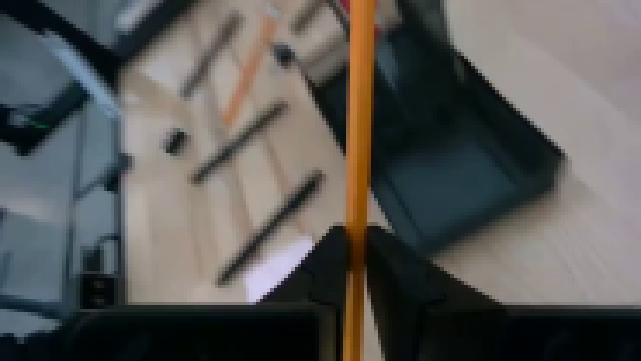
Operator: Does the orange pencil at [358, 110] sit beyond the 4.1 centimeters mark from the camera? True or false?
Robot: True.
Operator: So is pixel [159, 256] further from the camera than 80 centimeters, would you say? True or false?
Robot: False.
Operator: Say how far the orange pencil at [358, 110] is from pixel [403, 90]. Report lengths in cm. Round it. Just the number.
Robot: 16
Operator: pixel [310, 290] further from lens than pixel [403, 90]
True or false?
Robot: False.
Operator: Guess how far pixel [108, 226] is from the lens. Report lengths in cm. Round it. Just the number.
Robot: 43
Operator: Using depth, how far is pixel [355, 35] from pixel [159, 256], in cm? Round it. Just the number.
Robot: 35
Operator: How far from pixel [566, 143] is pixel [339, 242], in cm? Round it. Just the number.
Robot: 21
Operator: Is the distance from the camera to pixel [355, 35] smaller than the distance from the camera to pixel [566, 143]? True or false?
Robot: True.
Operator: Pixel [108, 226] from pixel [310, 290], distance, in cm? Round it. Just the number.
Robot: 47
